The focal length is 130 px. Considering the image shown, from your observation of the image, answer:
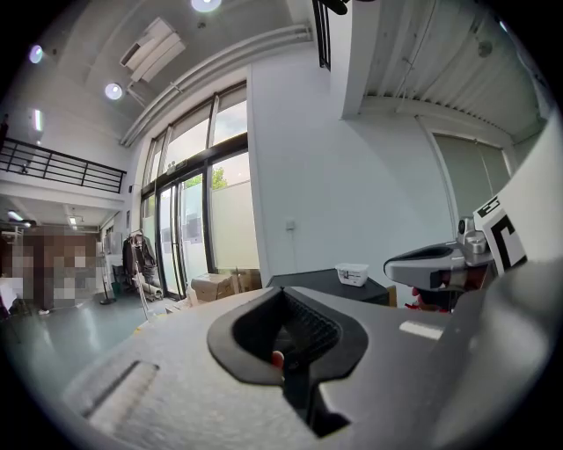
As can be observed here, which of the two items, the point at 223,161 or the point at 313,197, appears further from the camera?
the point at 223,161

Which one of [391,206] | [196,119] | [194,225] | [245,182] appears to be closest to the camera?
[391,206]

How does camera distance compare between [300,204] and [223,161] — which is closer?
[300,204]

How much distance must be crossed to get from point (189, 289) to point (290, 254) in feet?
3.44

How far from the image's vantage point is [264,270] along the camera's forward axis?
1.32 metres

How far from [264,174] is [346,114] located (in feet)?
3.91

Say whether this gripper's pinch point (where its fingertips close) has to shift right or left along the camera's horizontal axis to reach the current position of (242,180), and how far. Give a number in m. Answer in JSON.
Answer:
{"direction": "left", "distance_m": 0.579}

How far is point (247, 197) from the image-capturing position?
1773 millimetres

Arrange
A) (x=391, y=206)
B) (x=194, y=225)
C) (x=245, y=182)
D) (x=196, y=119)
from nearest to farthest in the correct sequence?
(x=391, y=206)
(x=245, y=182)
(x=194, y=225)
(x=196, y=119)

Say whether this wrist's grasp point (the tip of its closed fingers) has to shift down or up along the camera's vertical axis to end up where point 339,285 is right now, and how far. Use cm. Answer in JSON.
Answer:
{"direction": "down", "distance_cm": 26.1}

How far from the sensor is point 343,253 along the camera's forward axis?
117.2 centimetres

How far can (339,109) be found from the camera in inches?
48.54

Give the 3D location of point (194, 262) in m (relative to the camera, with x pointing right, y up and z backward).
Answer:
(-1.467, -0.636, -1.965)

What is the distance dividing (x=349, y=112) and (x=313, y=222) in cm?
134.7

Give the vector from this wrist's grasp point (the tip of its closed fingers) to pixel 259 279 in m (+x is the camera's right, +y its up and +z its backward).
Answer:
(-0.362, -0.805, -1.845)

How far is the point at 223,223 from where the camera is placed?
1.85 m

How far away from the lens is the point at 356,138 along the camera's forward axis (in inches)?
46.58

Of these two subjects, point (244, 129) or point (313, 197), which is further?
point (244, 129)

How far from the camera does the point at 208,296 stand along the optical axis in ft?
4.18

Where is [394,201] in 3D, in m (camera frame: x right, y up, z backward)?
(1.115, 0.229, -1.076)

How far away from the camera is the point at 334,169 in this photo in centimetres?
122.8

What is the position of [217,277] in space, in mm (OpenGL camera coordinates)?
(-816, -671, -1531)

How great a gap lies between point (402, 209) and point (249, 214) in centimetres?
177.8

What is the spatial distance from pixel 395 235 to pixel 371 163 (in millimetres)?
764

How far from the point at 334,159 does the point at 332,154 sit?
0.07m

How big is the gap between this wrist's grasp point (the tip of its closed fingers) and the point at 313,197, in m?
1.24

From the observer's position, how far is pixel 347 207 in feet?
3.89
